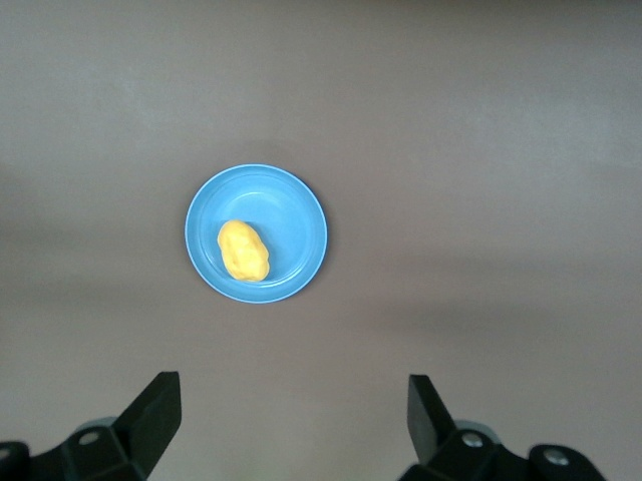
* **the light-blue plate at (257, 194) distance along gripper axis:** 40.2 centimeters.
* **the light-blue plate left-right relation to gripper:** Left.
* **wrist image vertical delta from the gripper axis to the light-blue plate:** Up by 8.1 centimeters.
